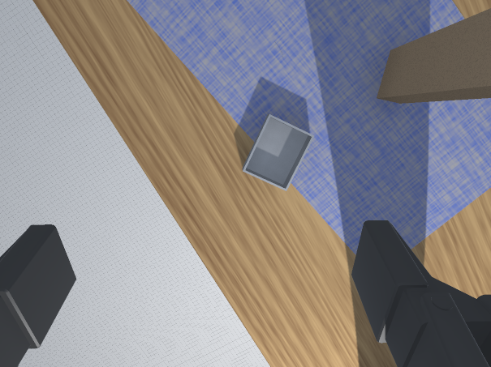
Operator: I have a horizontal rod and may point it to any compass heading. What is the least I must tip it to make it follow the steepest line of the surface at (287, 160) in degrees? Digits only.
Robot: 0
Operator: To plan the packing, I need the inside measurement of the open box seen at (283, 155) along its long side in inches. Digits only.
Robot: 2.7
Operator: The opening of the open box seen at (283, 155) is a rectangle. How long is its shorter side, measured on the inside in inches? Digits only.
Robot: 2.1
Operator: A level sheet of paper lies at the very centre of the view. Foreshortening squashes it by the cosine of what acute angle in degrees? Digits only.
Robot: 12
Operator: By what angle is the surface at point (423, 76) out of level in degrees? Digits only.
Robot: 90
